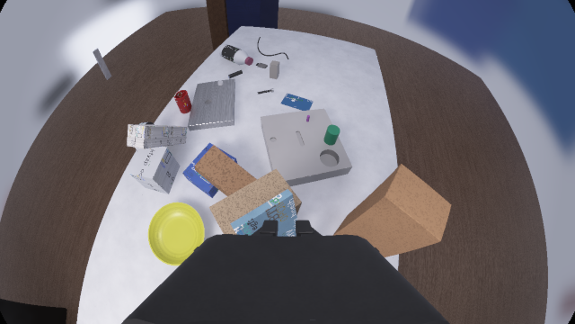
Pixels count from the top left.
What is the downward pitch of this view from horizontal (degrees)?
59
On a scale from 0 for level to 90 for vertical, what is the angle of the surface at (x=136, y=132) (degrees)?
40
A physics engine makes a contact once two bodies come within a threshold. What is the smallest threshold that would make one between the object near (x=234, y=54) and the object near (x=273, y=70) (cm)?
8.7
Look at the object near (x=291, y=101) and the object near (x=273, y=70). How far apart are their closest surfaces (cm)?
8.1
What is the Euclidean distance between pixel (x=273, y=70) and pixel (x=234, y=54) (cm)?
16.8
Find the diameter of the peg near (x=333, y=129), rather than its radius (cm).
3.0
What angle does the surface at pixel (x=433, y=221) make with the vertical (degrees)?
90
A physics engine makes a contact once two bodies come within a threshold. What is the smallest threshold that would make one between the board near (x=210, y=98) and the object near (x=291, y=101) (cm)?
13.5
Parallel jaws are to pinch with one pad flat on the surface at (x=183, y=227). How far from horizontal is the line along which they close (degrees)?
90
